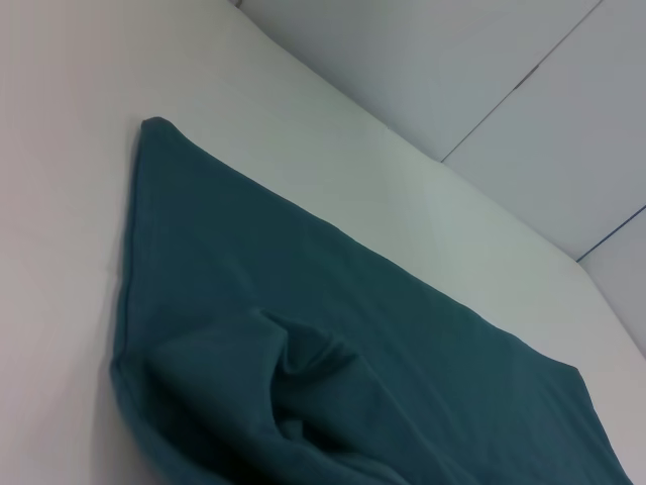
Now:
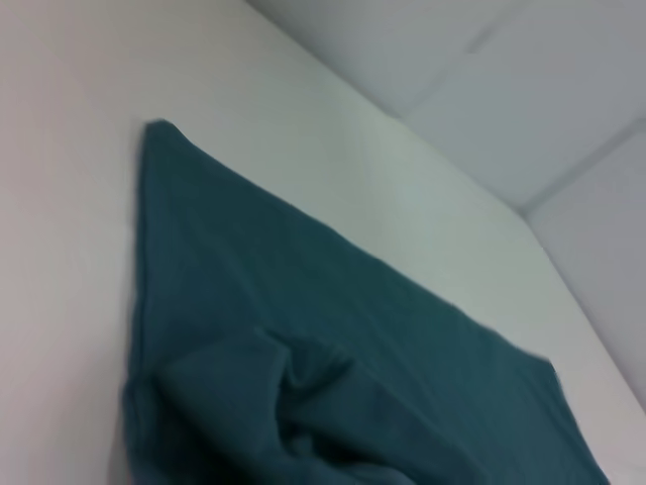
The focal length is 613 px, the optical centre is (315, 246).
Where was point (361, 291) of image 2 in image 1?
[402, 353]
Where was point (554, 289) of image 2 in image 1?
[619, 343]
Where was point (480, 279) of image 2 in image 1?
[537, 335]
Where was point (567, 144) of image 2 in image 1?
[627, 187]
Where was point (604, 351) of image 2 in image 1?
out of view
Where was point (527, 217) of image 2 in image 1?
[586, 264]
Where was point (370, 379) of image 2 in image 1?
[412, 458]
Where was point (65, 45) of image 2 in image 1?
[89, 100]
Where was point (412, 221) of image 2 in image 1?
[459, 273]
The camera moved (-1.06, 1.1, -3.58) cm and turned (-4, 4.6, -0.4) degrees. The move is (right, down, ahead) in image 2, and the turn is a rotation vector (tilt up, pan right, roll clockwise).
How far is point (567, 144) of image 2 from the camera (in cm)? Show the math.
Same point in image 1: (627, 187)
Lens distortion: small
Corrected for the turn = (627, 187) rotated by (4, -4.6, 0.4) degrees = (570, 148)
Disparity in y = 148 - 144 = 4 px, too small to triangulate
Depth by eye ≈ 113.3 cm
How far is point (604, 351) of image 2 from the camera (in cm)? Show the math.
Same point in image 1: out of view, so can't triangulate
Depth by eye ≈ 99.3 cm
